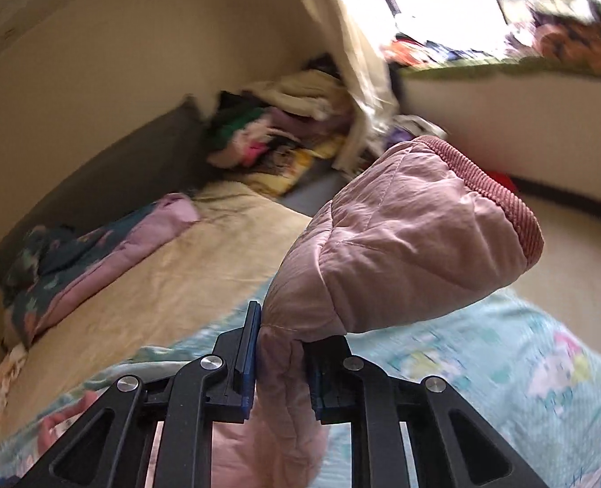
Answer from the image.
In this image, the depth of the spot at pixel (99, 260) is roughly 0.98 metres.
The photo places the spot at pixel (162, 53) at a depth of 1.57 metres.
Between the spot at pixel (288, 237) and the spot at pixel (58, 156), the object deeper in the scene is the spot at pixel (58, 156).
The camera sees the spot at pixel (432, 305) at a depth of 0.08 metres.
